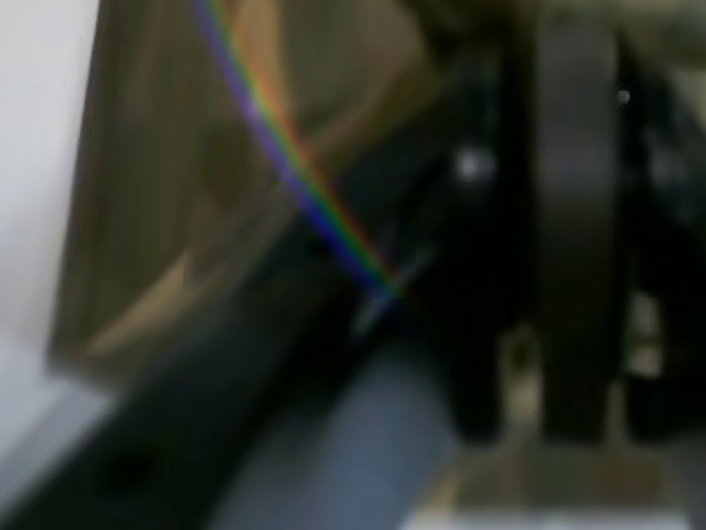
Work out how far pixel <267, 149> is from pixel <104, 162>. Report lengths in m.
~0.027 m.
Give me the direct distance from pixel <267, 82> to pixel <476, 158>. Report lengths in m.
~0.093 m.
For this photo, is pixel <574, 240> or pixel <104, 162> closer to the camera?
Pixel <574, 240>.
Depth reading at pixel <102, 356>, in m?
~0.179 m.
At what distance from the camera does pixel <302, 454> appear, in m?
~0.076 m.
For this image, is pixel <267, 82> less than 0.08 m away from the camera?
No.
